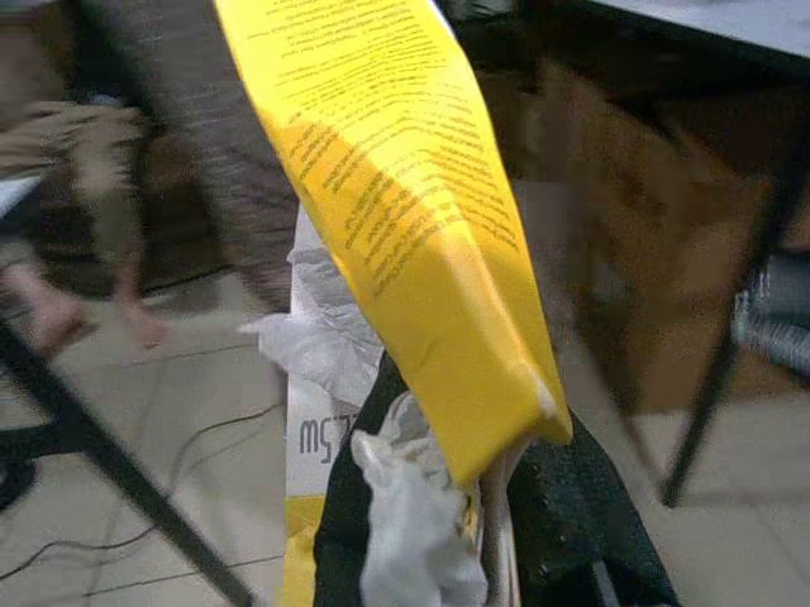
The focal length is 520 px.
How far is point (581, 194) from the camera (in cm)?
101.1
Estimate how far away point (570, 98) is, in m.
1.009
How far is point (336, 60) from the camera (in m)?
0.088
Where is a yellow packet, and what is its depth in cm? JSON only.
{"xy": [361, 87], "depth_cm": 8.3}
